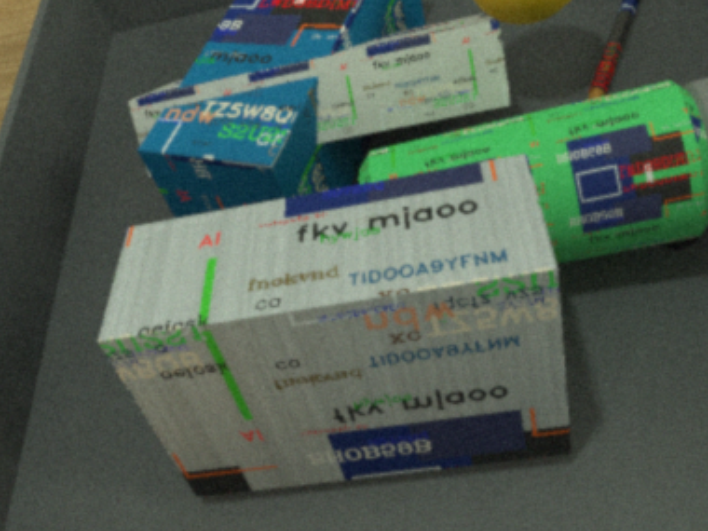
Between the box near (347,332) and the jar near (613,164), the nearer to the camera turns out to be the box.
Of point (58,71) and point (483,517), the camera is farther from point (58,71).
Seen from the camera, point (250,276) lies at a depth of 29.6 cm.
Of point (630,345) and the pencil near (615,41), nearest the camera position is point (630,345).
Point (166,522) appears at a camera distance of 36.2 cm.
Looking through the camera, point (315,489) is about 35.8 cm away.
